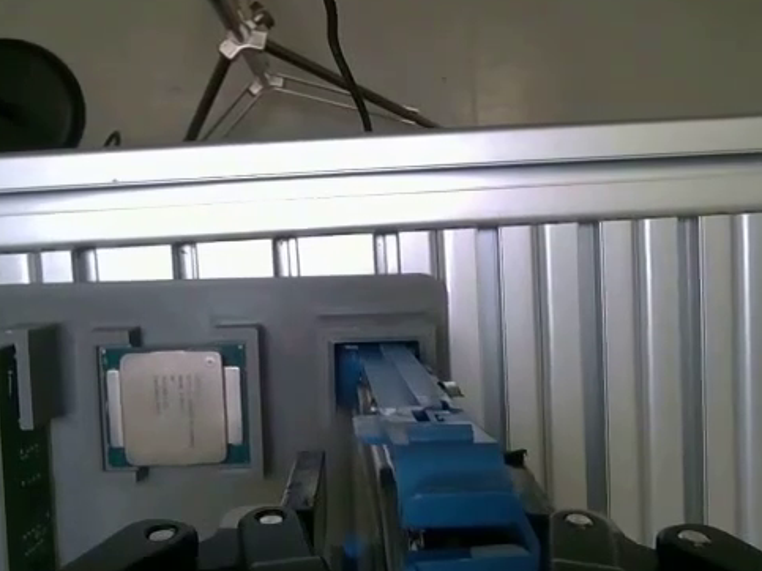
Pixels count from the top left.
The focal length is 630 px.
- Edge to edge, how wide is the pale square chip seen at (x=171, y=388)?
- About 1.4 in, judging by the image.
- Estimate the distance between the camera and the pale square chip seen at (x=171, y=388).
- Around 8.8 in.
